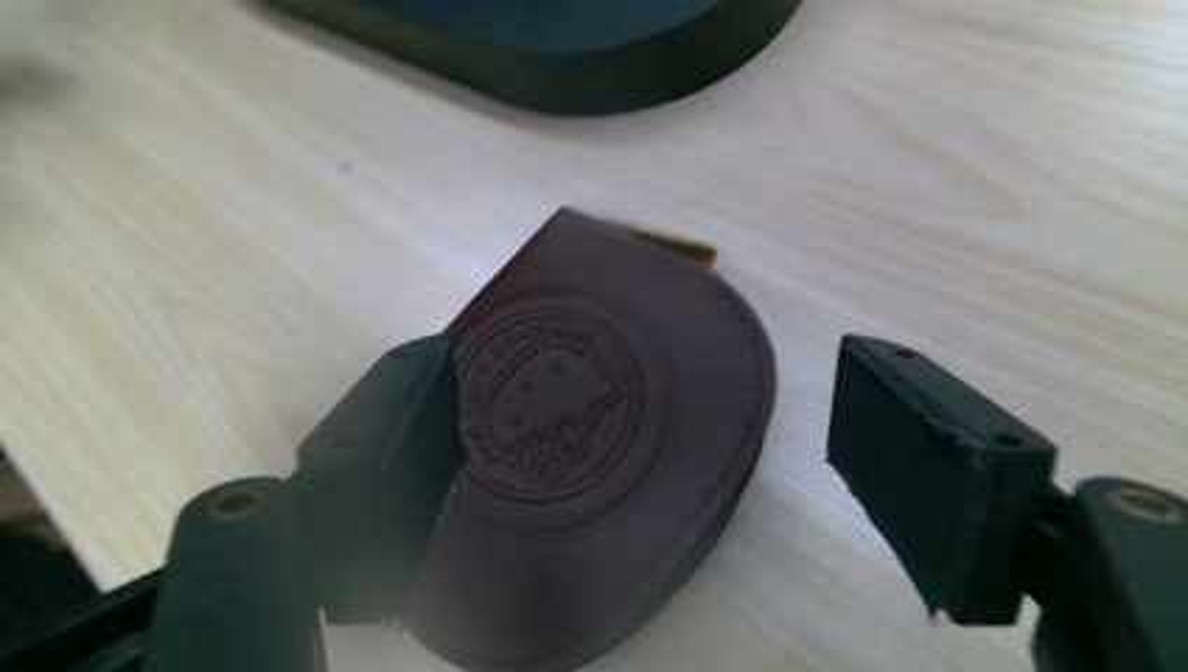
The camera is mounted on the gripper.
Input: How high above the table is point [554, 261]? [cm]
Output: 2.5
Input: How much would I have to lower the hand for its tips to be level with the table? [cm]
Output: 5.8
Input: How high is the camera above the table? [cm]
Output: 16.3
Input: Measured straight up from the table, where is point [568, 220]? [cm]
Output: 2.4
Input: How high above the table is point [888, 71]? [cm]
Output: 0.0
